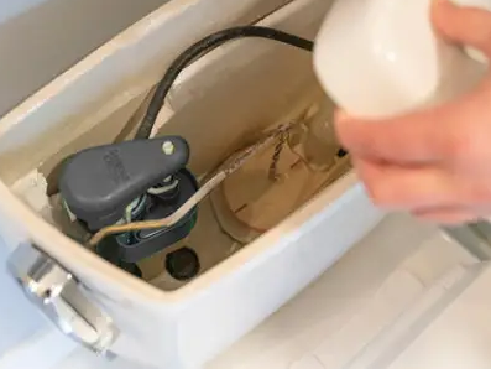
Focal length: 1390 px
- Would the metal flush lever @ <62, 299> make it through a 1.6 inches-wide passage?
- Yes
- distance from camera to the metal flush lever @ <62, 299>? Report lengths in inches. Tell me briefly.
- The metal flush lever @ <62, 299> has a depth from the camera of 34.4 inches.
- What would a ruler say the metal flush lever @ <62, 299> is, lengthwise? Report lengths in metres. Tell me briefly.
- The span of the metal flush lever @ <62, 299> along its longest direction is 0.090 metres.
